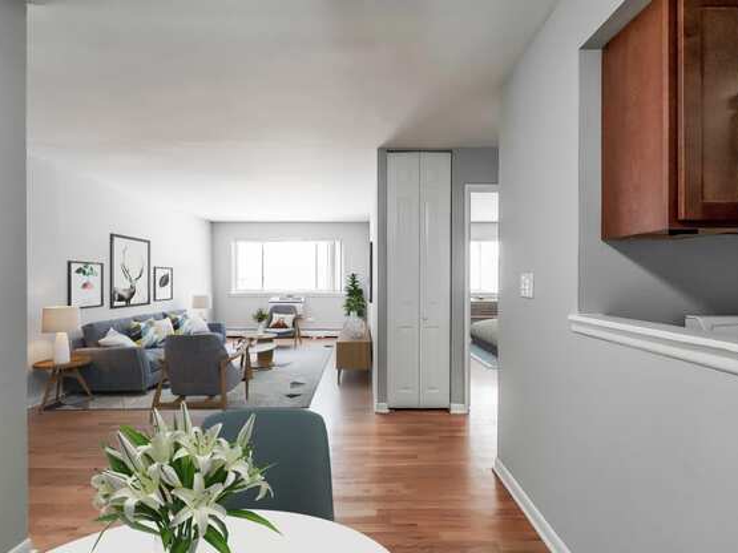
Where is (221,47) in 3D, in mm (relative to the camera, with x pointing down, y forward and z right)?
(-1220, 2604, -786)

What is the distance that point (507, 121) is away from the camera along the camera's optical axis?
3047 millimetres

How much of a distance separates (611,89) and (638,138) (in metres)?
0.32

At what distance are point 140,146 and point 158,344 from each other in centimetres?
295

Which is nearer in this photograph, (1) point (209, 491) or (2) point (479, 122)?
(1) point (209, 491)

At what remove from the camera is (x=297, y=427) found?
5.05 feet

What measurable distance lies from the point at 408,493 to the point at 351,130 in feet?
9.05

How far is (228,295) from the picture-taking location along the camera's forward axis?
34.5 feet

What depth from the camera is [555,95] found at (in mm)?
2267

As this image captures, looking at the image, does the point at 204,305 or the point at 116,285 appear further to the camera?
the point at 204,305

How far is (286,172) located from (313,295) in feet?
16.9

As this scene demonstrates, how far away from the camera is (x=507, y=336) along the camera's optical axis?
9.93ft

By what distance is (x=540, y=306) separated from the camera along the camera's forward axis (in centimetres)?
244

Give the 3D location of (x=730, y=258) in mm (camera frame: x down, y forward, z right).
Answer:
(-72, 1993, 1449)

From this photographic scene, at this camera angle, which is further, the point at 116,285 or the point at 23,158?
the point at 116,285

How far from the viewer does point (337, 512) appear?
263 centimetres

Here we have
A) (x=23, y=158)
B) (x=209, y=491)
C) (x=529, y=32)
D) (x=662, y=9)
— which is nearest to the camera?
(x=209, y=491)

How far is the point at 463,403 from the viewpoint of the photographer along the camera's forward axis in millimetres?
4533

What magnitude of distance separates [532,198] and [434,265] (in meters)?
2.03

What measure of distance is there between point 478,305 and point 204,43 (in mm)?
8331

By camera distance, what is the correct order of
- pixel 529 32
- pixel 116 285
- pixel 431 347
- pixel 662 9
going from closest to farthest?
pixel 662 9 < pixel 529 32 < pixel 431 347 < pixel 116 285

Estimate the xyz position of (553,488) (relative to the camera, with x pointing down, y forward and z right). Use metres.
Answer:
(0.96, 2.24, 0.84)

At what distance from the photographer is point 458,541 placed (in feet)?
7.70
